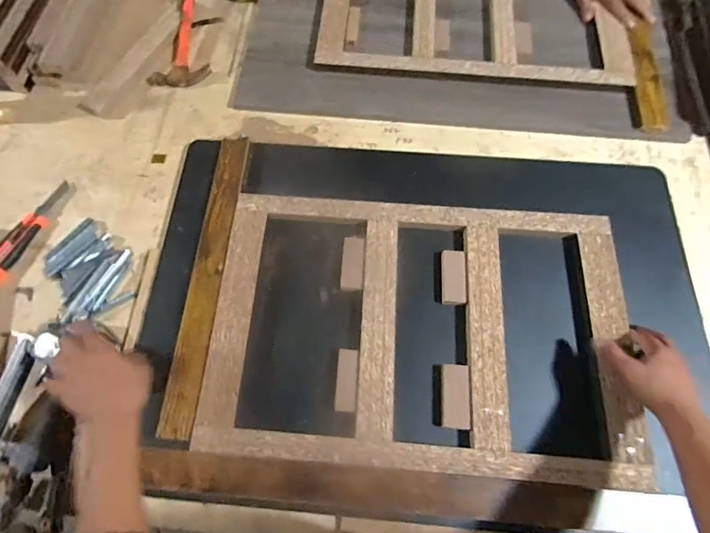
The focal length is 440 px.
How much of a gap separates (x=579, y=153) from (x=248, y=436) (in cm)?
69.7

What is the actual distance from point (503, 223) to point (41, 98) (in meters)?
0.862

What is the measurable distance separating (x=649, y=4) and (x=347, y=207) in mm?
738

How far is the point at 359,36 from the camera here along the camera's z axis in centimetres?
84.7

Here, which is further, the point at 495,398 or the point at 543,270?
the point at 543,270

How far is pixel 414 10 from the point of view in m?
0.874

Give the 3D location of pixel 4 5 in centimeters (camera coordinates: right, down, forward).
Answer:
(-62.4, -46.3, 74.1)

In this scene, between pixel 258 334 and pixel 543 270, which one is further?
pixel 543 270

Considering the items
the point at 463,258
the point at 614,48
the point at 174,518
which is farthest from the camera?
the point at 614,48

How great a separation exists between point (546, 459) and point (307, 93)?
0.700 meters

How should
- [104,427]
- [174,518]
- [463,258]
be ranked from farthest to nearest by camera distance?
[463,258], [174,518], [104,427]

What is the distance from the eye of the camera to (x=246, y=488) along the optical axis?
52.8cm

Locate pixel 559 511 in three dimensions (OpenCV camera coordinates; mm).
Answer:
(245, 296, 541)

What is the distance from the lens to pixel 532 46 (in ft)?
2.715

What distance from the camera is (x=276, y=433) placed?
1.801 ft

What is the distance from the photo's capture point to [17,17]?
29.83 inches

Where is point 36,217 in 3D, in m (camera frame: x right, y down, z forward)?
(-0.521, -0.080, 0.683)

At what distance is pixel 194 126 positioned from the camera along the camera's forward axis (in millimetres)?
777

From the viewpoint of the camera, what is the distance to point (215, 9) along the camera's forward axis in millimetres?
892

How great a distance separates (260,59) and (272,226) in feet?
1.274

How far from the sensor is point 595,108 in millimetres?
800

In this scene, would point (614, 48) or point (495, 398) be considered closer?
point (495, 398)

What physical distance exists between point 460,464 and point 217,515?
31.1cm
